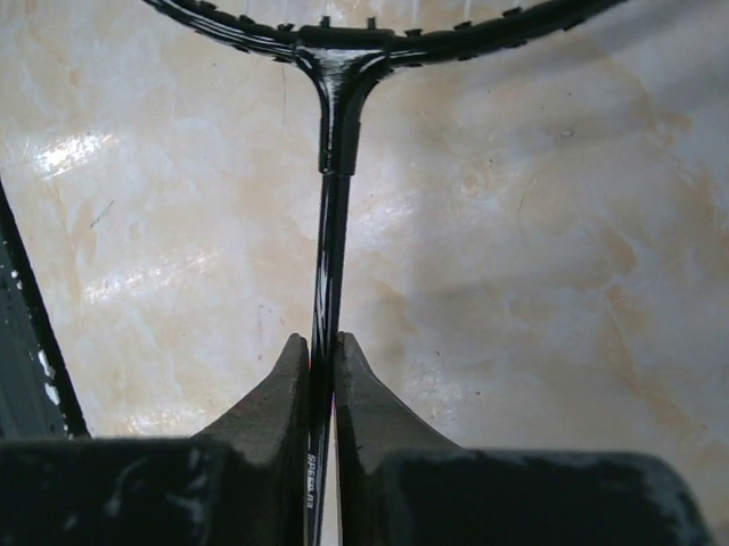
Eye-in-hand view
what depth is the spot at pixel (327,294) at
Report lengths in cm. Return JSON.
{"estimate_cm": 12.1}

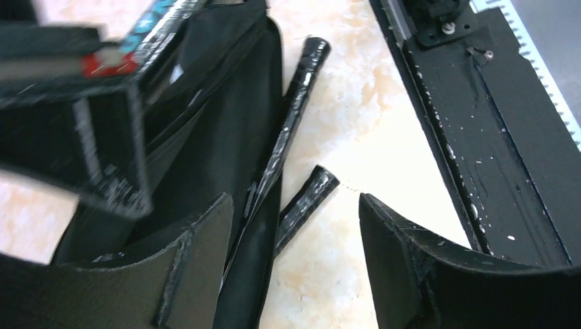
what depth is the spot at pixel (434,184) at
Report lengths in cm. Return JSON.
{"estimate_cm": 30.5}

